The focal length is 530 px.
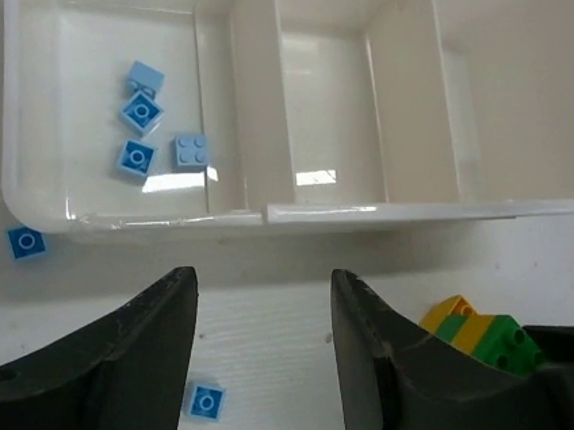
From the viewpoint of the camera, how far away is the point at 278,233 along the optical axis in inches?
11.14

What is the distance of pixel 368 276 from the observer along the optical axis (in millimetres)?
302

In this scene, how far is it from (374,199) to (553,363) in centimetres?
12.6

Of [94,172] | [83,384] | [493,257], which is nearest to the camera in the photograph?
[83,384]

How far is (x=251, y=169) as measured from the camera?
0.891 ft

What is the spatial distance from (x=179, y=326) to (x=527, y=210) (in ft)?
0.554

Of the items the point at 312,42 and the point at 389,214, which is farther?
the point at 312,42

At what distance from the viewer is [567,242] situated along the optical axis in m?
0.365

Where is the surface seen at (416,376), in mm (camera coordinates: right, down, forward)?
(18, 22, 73)

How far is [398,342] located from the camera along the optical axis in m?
0.090

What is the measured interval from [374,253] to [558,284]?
0.144m

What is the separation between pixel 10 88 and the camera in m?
0.164

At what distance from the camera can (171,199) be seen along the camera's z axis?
0.874 ft

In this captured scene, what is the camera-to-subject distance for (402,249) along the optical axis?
1.030 ft

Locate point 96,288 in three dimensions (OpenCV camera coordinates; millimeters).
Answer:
(-89, 35, 248)

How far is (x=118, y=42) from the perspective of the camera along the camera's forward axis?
27.0 cm

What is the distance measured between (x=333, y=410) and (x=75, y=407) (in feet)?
0.773

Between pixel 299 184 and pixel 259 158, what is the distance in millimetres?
41

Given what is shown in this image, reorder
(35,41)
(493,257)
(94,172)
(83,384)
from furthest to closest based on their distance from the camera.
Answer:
(493,257), (94,172), (35,41), (83,384)

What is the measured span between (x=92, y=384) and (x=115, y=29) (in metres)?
0.239

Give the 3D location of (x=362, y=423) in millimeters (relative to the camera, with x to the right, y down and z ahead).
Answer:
(14, 39, 97)

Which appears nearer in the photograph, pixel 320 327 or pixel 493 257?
pixel 320 327

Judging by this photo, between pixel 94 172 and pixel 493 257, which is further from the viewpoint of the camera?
pixel 493 257
